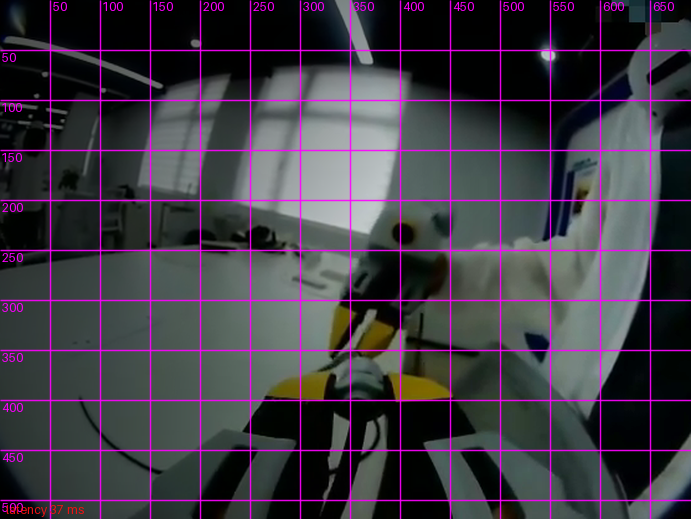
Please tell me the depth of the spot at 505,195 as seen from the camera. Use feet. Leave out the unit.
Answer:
6.7
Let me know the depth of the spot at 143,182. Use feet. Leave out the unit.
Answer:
10.0
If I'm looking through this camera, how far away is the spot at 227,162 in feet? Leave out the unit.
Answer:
8.8
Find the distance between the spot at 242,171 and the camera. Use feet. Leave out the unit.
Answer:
8.7
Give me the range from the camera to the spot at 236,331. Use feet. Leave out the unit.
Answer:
2.0
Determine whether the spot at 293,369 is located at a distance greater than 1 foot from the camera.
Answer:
Yes
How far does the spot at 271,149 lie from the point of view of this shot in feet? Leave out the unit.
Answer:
8.3
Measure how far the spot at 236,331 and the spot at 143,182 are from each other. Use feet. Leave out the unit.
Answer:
13.2
